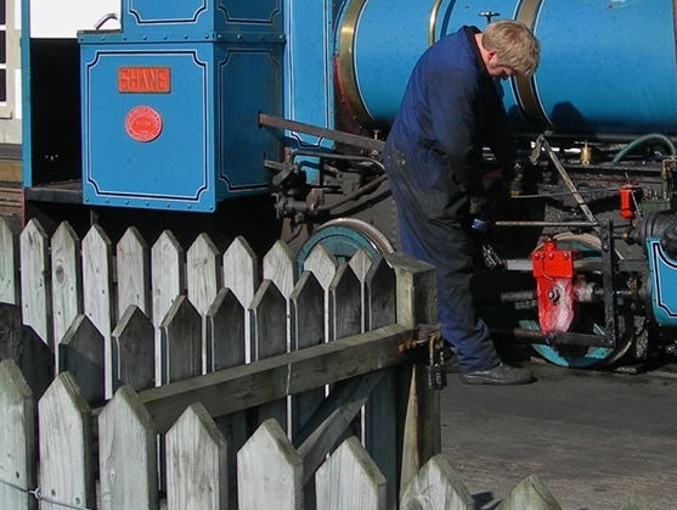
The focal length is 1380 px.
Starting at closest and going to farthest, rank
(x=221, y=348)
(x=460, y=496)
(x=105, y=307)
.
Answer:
(x=460, y=496)
(x=221, y=348)
(x=105, y=307)

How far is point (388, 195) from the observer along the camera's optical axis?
751cm

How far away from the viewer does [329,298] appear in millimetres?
3460

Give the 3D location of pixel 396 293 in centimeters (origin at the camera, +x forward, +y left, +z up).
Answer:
(367, -15, -10)

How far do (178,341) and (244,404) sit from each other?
216 millimetres

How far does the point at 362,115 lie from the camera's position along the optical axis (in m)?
7.72

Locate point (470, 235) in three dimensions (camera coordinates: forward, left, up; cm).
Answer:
(691, -66, 10)

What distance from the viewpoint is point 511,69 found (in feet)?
20.7

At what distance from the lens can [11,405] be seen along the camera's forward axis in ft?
9.94

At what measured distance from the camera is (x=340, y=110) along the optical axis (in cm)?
773

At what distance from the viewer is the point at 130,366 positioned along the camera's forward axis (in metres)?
3.02

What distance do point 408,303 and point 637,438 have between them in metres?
2.58

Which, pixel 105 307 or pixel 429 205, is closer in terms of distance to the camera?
pixel 105 307

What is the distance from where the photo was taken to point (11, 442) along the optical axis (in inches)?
120

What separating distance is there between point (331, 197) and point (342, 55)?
0.80m

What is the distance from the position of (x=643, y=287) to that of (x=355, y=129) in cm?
211

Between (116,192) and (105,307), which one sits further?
(116,192)

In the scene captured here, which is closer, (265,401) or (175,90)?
(265,401)

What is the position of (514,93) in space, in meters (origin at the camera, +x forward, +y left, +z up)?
(7.14, -0.92, 0.84)

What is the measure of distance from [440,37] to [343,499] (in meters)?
4.83

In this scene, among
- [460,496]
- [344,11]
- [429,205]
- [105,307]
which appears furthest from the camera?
[344,11]

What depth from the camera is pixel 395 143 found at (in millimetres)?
6638

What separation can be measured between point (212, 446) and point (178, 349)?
0.41m
